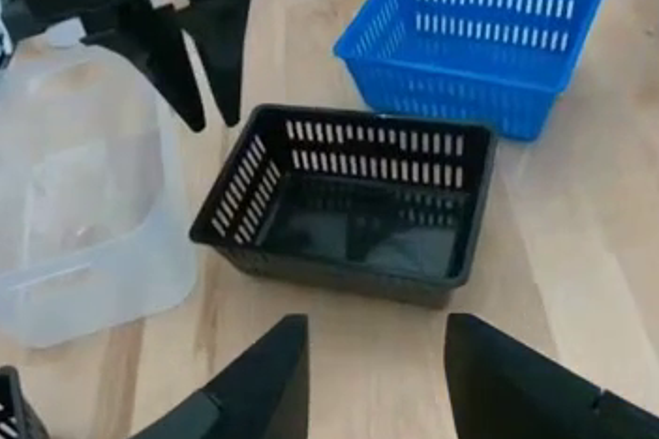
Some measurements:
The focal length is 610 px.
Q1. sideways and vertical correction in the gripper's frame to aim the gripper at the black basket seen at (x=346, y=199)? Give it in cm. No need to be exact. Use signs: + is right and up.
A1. [1, -6]

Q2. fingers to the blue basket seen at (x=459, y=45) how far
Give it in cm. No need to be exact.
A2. 41

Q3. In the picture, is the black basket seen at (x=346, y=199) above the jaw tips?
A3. yes

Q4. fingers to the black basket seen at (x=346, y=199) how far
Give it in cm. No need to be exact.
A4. 29

